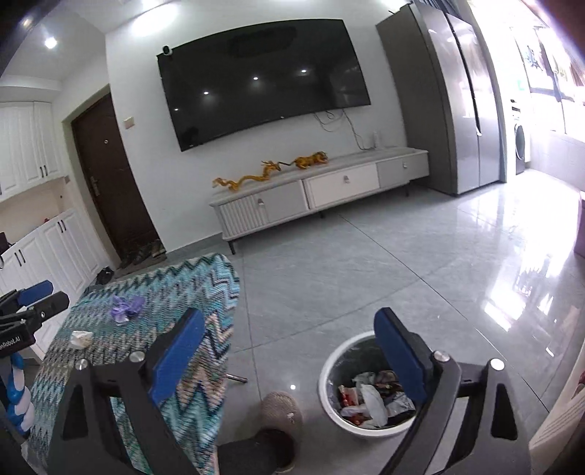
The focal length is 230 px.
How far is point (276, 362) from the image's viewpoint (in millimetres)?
731

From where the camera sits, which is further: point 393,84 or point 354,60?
point 393,84

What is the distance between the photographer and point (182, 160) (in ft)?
4.792

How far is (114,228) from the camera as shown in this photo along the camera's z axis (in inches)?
81.88

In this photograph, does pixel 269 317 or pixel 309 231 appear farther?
pixel 309 231

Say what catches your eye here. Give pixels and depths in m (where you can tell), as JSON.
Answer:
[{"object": "white scrap", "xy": [80, 338]}, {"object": "purple wad", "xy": [127, 307], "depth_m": 0.367}, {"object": "bin", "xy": [328, 365], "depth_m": 0.416}]

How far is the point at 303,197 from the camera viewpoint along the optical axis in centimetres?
150.9

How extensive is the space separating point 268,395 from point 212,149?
1.558 metres

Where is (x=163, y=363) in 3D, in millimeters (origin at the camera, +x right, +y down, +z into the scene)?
(-48, 45, 68)

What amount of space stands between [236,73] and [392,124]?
140.0 centimetres

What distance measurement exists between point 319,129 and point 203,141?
88.4 cm

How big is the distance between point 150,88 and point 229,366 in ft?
6.261

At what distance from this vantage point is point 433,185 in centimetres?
164.9

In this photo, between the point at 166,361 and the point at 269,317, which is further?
the point at 269,317

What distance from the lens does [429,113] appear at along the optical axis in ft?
4.386

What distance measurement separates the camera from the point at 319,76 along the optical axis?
1.352 m

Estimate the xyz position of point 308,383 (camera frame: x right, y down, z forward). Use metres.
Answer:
(0.062, 0.443, 0.626)

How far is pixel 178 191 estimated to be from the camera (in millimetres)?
1552
